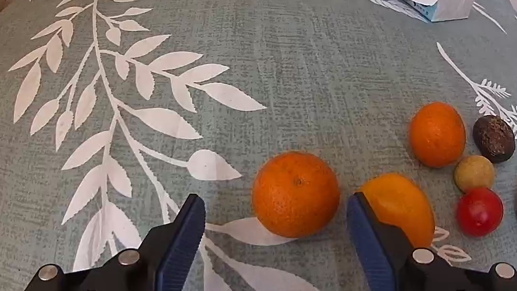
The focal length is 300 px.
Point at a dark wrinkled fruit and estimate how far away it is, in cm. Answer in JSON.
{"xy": [493, 136], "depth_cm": 16.6}
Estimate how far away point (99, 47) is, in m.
0.197
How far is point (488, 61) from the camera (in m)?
0.253
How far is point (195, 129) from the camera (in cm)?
16.4
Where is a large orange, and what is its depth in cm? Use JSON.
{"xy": [296, 192], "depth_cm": 11.6}
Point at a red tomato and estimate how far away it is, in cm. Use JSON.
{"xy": [479, 209], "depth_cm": 12.8}
